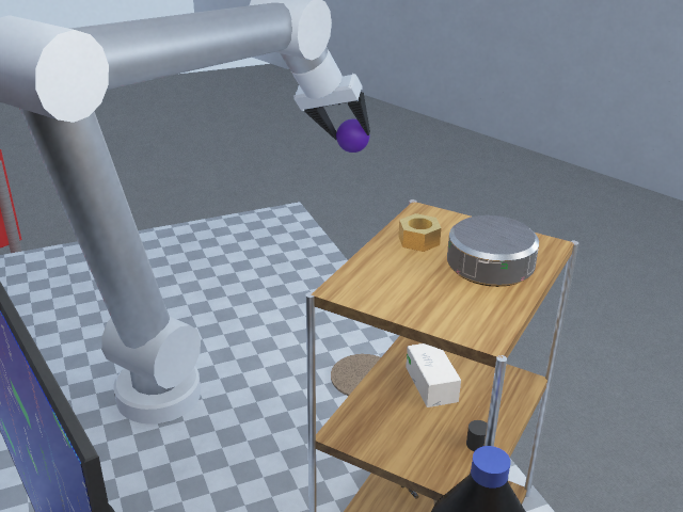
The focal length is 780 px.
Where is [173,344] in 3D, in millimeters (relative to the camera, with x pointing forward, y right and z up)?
(1050, -227, -119)

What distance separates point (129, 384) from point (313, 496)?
391 millimetres

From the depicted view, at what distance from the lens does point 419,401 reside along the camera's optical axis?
85.4cm

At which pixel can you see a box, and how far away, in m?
[432,374], 0.843 m

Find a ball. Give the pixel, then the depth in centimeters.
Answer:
(351, 136), 137.1 centimeters

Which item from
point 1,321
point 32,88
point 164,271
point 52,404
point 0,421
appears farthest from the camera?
point 164,271

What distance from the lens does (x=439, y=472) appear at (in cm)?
76.6

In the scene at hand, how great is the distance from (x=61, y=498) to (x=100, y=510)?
145mm

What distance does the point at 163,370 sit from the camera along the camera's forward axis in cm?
104.9

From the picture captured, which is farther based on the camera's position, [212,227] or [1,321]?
[212,227]

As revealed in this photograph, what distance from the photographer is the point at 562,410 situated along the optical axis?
91.93 inches

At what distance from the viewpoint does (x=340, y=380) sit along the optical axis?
1.171m

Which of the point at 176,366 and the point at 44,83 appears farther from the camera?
the point at 176,366

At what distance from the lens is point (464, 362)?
3.000 feet

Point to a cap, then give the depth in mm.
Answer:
[476,434], 778 mm

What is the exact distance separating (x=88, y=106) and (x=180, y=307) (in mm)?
582

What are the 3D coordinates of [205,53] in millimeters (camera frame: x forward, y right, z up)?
(993, -174, 259)

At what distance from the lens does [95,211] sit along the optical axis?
892mm

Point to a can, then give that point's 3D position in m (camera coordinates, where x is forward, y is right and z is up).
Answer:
(492, 251), at (0.713, 0.139, 0.004)

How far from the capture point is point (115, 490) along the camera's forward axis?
0.988 metres

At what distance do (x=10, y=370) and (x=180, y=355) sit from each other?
1.532 ft
